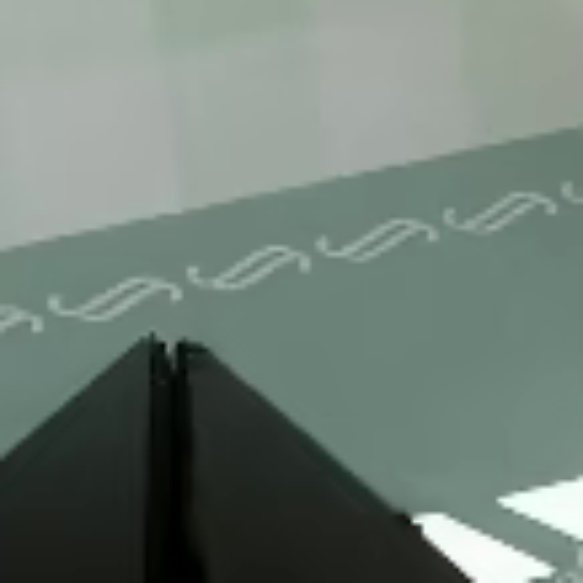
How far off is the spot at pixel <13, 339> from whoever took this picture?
0.308 meters
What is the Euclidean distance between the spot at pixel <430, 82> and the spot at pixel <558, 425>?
0.107 meters
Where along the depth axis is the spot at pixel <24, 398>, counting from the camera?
0.313 meters
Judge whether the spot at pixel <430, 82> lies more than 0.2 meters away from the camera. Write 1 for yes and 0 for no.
1
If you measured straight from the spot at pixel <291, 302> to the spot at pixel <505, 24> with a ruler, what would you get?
0.090 meters
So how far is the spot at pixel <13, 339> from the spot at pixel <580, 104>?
0.160 meters
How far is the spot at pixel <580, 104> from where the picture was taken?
0.343 meters
